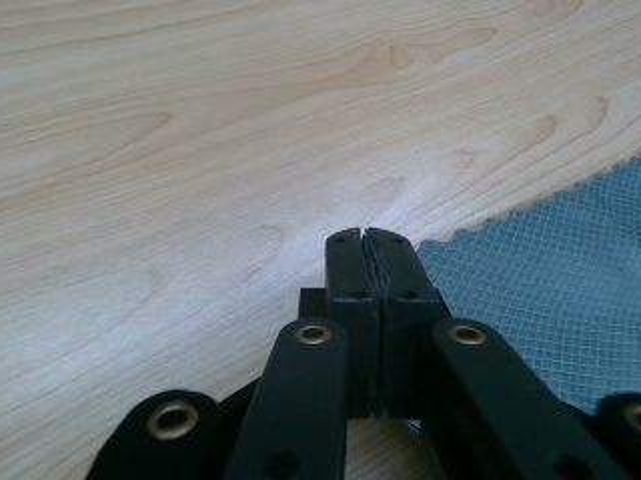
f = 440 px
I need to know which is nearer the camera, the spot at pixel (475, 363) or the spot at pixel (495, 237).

the spot at pixel (475, 363)

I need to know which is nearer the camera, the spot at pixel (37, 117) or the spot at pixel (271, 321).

the spot at pixel (271, 321)

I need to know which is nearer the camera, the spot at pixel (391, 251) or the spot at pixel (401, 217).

the spot at pixel (391, 251)

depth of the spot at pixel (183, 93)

0.174 meters

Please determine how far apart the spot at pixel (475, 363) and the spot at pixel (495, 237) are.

0.105 meters

